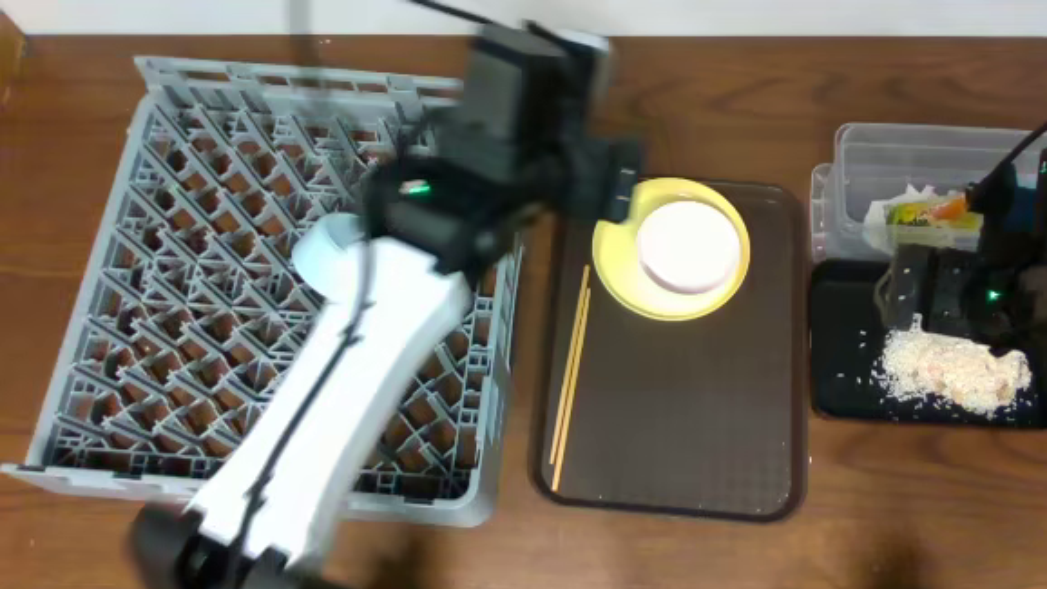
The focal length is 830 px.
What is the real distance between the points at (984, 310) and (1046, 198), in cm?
9.2
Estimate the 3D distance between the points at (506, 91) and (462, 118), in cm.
3.3
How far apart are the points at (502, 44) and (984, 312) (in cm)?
38.7
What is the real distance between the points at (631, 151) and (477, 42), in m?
0.175
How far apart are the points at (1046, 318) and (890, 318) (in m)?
0.162
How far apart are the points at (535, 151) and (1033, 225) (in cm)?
33.6
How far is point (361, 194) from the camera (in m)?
0.481
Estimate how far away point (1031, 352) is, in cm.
63.0
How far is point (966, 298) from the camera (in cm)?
61.6
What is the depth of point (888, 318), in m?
0.646
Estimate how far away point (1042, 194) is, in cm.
54.3
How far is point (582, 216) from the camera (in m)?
0.621
